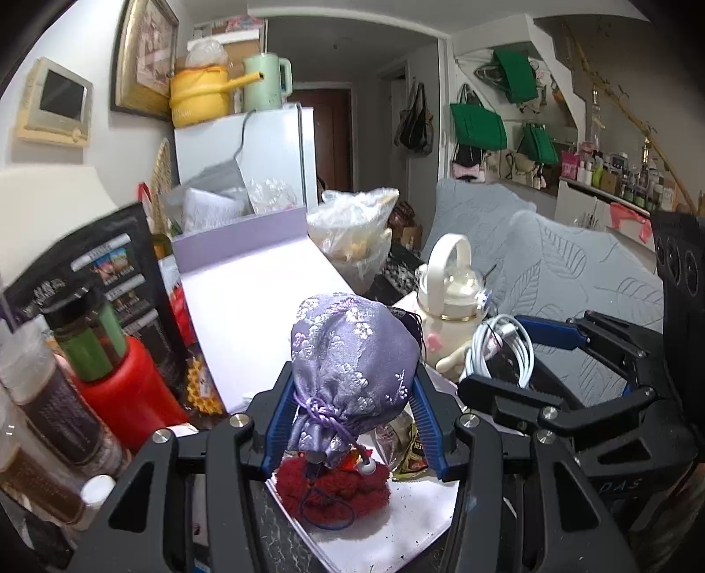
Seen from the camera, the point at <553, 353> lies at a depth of 0.420 meters.
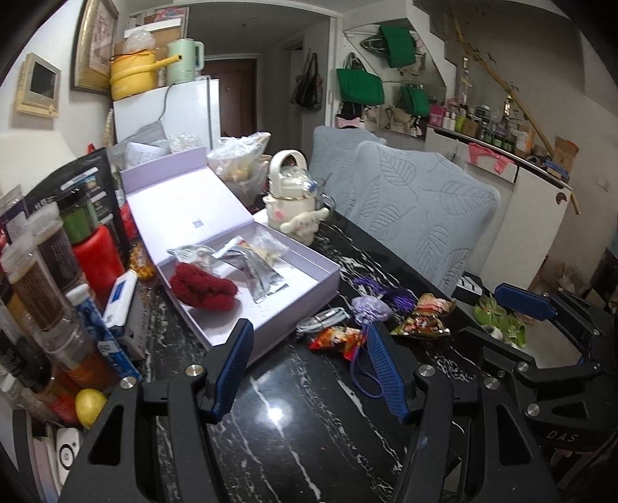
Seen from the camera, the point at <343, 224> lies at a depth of 0.597 meters.
